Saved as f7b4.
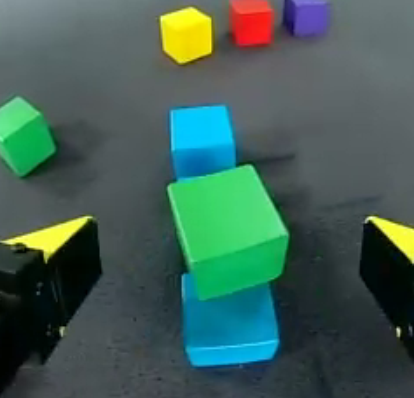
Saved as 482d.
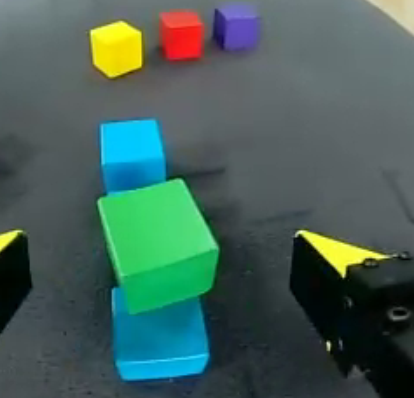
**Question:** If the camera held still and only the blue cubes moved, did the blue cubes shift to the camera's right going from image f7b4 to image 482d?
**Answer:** no

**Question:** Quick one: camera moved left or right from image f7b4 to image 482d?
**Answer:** right

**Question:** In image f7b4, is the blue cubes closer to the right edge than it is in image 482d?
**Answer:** yes

